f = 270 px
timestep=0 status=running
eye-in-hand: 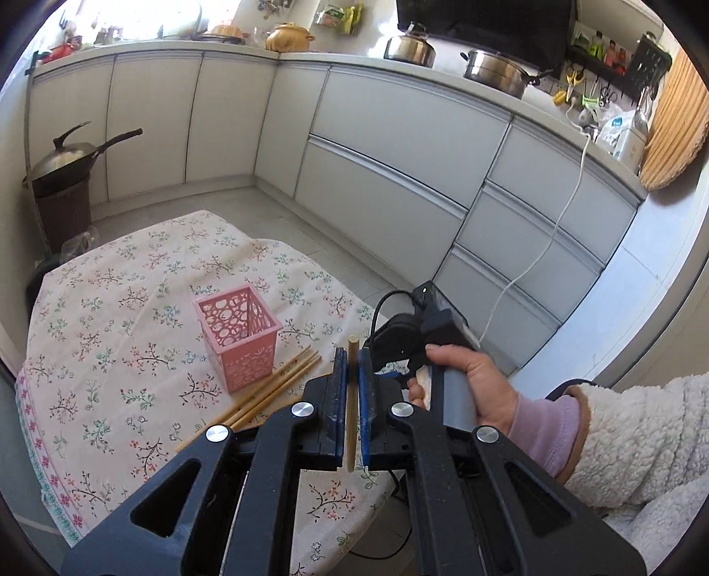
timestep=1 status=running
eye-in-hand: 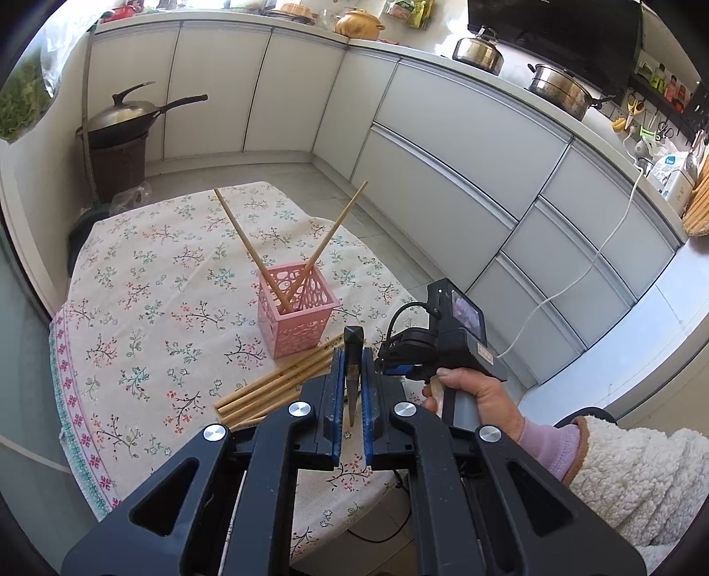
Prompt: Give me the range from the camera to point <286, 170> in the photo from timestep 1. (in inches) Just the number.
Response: 51.6

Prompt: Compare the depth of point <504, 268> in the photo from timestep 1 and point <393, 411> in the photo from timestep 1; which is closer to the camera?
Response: point <393, 411> in the photo from timestep 1

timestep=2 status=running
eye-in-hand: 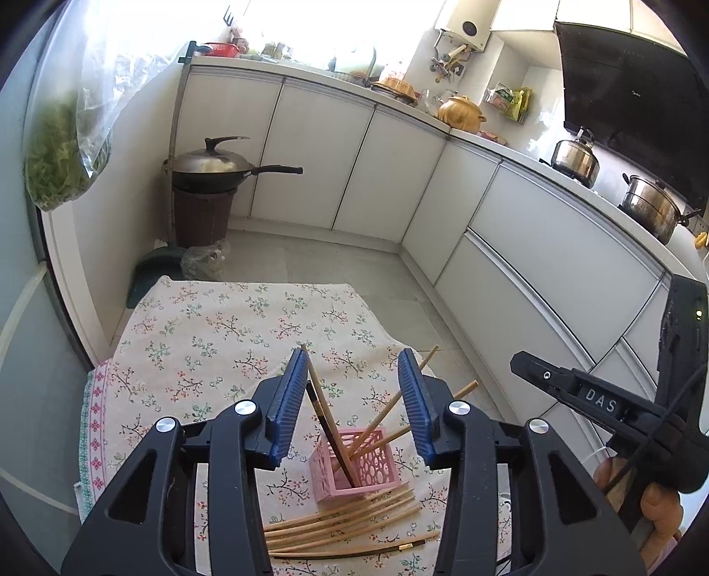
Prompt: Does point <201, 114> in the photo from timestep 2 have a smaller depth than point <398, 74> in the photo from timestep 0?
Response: No.

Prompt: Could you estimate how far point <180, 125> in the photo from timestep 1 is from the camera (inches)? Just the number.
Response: 33.0

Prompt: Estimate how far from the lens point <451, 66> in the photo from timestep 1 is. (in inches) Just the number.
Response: 25.0

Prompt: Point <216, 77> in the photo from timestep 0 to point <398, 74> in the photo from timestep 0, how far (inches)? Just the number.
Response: 31.1

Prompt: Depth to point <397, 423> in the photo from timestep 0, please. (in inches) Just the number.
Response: 2.9

